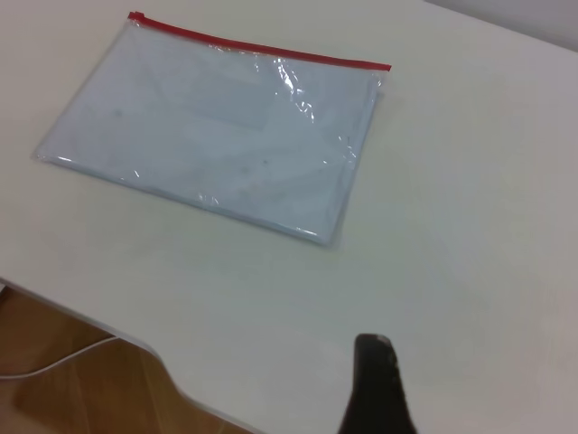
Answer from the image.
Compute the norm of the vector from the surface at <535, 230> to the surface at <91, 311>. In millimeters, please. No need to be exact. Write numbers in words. Four hundred thirty-three millimetres
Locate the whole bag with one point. <217, 126>
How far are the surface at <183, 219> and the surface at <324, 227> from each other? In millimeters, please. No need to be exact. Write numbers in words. One hundred thirty-nine millimetres
